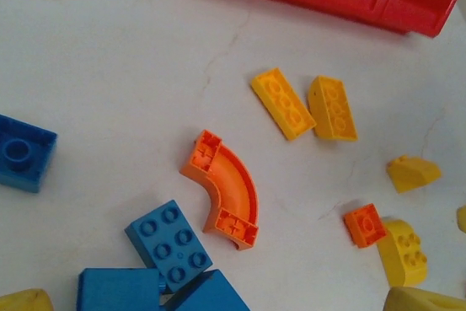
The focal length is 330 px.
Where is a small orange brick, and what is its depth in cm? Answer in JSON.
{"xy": [364, 224], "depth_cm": 28.6}
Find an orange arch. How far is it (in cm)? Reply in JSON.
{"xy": [212, 165], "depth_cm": 23.6}
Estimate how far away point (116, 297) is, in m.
0.164
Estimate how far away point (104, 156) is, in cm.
21.7
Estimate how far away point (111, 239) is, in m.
0.202
